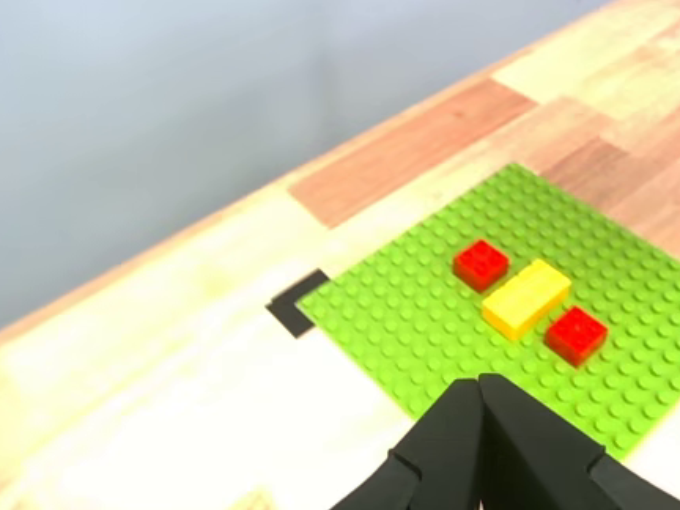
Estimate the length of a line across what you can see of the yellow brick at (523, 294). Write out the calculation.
True size ≈ 3.8 cm
Edges: (510, 279), (542, 316)
Size in pixels = √((542 − 510)² + (316 − 279)²) = 49 px
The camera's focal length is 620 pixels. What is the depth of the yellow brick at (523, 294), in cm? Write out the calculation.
Distance from the camera = focal length × true size / size in pixels = 620 × 3.8 / 49 = 48.1 cm
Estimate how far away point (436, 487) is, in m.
0.065
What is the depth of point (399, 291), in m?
0.498
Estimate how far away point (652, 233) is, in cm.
53.3
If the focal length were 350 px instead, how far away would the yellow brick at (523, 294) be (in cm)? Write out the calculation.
Distance from the camera = focal length × true size / size in pixels = 350 × 3.8 / 49 = 27.1 cm
